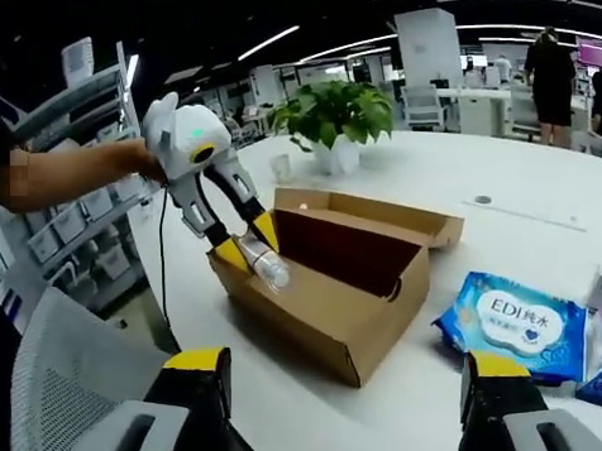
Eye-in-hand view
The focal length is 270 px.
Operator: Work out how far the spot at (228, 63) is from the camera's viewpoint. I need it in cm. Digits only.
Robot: 549.9
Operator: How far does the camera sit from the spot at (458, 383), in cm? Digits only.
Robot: 20.5
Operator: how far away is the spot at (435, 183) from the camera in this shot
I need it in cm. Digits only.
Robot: 60.4
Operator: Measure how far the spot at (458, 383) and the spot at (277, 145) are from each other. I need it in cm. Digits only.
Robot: 150.2
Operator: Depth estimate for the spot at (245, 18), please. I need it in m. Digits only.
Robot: 3.579
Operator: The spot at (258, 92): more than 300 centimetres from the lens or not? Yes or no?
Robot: Yes.
